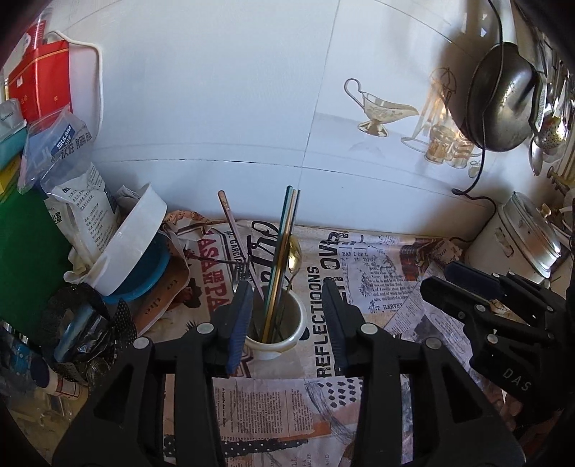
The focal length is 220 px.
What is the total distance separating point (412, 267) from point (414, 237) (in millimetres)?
74

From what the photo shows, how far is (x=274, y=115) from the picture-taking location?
284 millimetres

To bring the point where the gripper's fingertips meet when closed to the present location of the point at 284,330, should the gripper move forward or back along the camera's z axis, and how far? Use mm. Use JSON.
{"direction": "forward", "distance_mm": 138}

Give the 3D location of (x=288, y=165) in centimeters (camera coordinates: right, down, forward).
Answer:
(0.1, -10.7, 34.6)

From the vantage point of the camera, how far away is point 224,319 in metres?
0.084

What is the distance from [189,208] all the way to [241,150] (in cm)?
15.8

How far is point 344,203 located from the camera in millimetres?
408

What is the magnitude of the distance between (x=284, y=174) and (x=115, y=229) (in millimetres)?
289

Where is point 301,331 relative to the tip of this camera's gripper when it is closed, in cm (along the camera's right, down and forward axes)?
(1.6, 8.4, 11.3)

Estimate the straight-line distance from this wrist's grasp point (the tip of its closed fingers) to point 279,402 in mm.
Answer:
239

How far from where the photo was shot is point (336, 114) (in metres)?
0.285

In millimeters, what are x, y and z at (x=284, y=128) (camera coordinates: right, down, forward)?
(-5, -151, 299)

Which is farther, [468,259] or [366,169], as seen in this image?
[468,259]

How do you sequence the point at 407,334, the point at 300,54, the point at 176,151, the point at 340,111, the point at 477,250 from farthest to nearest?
the point at 477,250 → the point at 407,334 → the point at 176,151 → the point at 340,111 → the point at 300,54

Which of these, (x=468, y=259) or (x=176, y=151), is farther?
(x=468, y=259)

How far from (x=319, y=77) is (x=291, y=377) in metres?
0.427

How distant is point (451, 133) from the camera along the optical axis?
294 mm

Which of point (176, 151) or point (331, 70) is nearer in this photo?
point (331, 70)

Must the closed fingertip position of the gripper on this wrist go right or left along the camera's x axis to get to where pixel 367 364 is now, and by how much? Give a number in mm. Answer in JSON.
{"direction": "right", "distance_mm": 27}

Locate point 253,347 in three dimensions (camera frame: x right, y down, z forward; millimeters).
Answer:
(-39, 131, 224)

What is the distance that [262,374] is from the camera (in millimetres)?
274

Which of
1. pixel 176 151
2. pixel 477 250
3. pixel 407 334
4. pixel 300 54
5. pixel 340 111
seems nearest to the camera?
pixel 300 54

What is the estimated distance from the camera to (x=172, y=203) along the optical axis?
37.9 centimetres

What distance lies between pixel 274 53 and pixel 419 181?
344mm

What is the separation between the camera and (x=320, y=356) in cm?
30.6

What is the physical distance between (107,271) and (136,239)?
0.189 feet

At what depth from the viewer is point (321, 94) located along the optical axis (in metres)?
0.263
